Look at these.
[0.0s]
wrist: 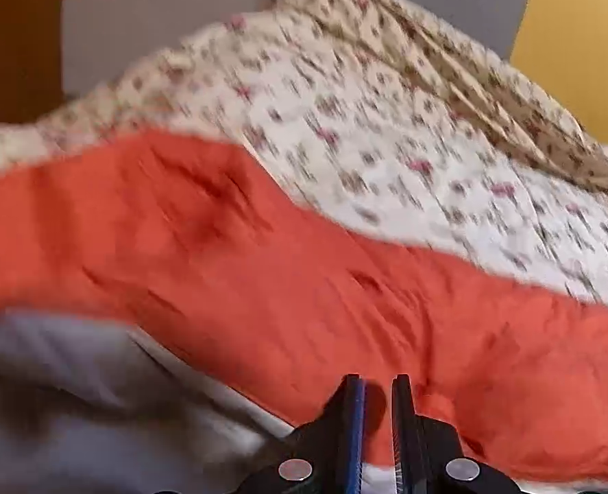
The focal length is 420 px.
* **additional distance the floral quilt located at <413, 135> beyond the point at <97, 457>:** 38.7 cm.
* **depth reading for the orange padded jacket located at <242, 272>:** 13.8 cm.
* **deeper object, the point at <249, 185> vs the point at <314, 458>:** The point at <249, 185>.
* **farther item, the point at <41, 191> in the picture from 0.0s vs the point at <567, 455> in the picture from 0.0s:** The point at <41, 191> in the picture from 0.0s.
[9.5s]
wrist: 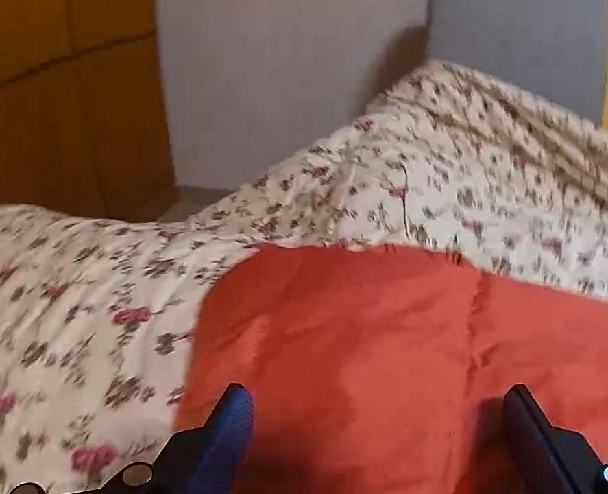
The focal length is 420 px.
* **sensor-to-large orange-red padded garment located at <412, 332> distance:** 15.6 cm.
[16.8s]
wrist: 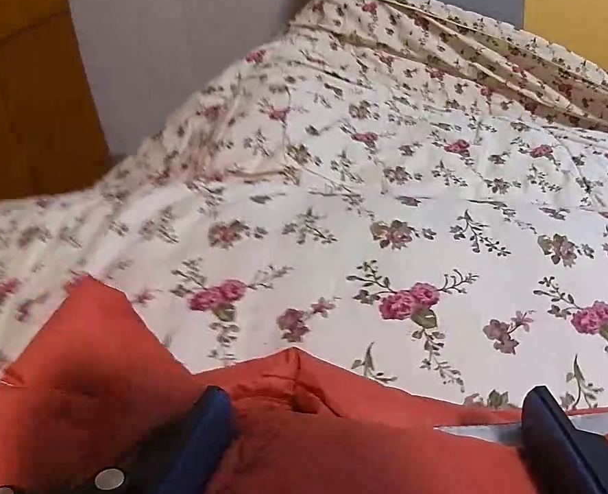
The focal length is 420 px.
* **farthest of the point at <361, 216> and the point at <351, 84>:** The point at <351, 84>.
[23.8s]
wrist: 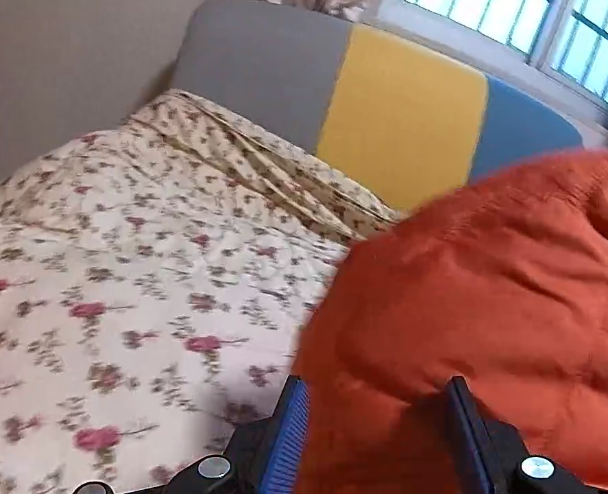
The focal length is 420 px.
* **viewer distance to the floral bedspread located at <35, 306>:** 30.7 cm.
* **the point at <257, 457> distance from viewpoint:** 8.0 cm.
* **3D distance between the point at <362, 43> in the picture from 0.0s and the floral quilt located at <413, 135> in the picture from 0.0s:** 31.7 cm.
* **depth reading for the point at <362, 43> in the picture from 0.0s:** 69.3 cm.
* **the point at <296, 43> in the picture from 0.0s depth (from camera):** 54.0 cm.
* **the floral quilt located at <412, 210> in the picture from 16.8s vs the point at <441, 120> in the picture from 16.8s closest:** The floral quilt located at <412, 210> in the picture from 16.8s.
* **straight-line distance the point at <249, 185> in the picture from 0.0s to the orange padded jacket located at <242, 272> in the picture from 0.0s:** 4.4 cm.
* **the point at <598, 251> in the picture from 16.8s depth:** 21.9 cm.
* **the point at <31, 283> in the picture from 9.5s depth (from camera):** 34.8 cm.
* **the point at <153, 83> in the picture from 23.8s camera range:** 121.8 cm.
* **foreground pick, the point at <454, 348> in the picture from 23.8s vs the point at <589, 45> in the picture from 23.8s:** The point at <454, 348> in the picture from 23.8s.
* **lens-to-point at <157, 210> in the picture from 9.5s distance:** 156.6 cm.
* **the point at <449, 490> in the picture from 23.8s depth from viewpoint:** 8.8 cm.
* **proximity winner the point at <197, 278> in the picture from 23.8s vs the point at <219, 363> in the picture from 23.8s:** The point at <219, 363> in the picture from 23.8s.
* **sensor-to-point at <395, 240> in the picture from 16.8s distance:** 24.2 cm.
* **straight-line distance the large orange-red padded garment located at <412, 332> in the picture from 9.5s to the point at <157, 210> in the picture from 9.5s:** 154.4 cm.
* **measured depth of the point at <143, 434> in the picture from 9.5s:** 21.2 cm.
